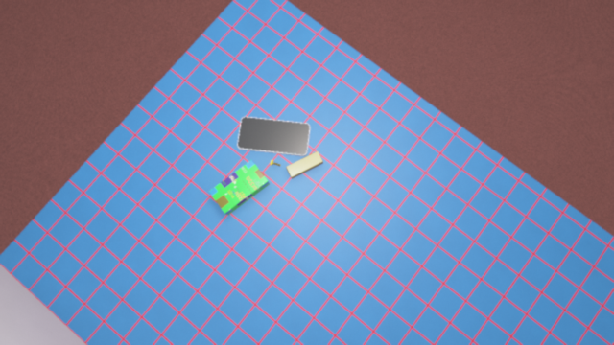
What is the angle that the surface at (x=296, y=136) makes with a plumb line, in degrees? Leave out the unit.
90

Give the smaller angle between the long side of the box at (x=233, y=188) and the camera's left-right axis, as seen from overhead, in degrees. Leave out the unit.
38

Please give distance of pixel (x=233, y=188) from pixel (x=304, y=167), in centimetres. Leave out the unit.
15.5

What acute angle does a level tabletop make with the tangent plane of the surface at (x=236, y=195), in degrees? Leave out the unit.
0

